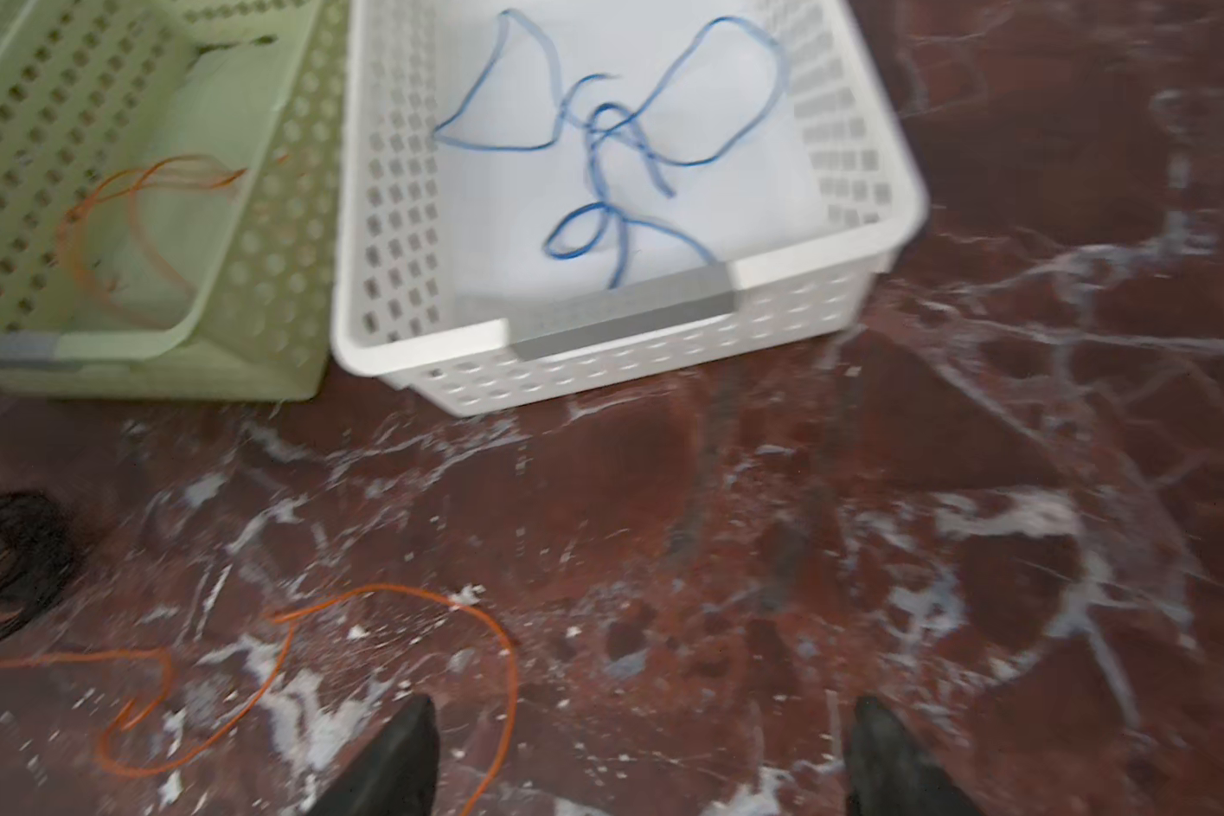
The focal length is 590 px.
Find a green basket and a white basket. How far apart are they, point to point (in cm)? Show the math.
Green basket: pixel (163, 54), depth: about 41.6 cm
White basket: pixel (485, 292), depth: about 30.8 cm
Offset in the image plane: about 31.2 cm
Depth offset = 41.6 - 30.8 = 10.8 cm
Distance = sqrt(offset in the image plane^2 + depth offset^2) = sqrt(31.2^2 + 10.8^2) = 33.0 cm
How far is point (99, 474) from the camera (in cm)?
31.6
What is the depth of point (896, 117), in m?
0.305
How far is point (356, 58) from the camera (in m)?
0.267
